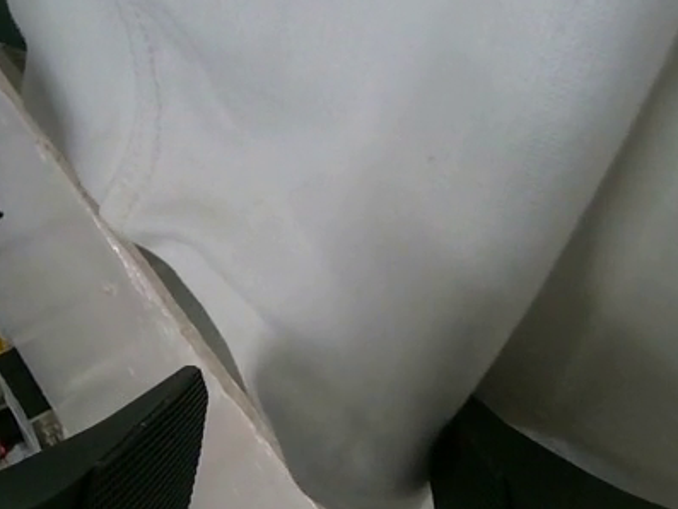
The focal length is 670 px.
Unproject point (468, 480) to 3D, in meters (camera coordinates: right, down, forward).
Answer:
(0.020, 0.034, 0.098)

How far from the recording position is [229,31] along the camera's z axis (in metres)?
0.141

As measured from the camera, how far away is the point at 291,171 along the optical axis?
0.139 meters

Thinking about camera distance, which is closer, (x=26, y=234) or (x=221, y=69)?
(x=221, y=69)

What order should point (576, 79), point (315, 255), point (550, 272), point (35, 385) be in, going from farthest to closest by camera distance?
point (35, 385), point (315, 255), point (550, 272), point (576, 79)

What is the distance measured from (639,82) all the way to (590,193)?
0.017 m

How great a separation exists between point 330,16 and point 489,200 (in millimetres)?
44

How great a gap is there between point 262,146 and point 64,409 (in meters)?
0.593

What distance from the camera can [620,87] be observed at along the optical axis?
0.276ft

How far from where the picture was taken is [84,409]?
53.5 centimetres

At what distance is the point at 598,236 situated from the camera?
100 mm

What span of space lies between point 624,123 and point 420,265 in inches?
1.58

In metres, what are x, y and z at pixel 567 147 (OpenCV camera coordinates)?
(0.030, -0.014, 0.089)

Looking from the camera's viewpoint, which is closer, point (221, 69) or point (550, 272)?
point (550, 272)

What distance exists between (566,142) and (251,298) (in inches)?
3.56

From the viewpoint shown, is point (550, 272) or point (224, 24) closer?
point (550, 272)

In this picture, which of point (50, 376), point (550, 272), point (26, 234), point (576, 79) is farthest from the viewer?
point (50, 376)

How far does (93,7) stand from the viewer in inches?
7.58

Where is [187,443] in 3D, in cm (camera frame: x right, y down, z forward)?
(-3.0, 3.7, 12.8)

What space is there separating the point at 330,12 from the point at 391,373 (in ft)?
0.213

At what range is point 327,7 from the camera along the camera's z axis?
11.8cm

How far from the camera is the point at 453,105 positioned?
101mm

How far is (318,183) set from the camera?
13.3 cm
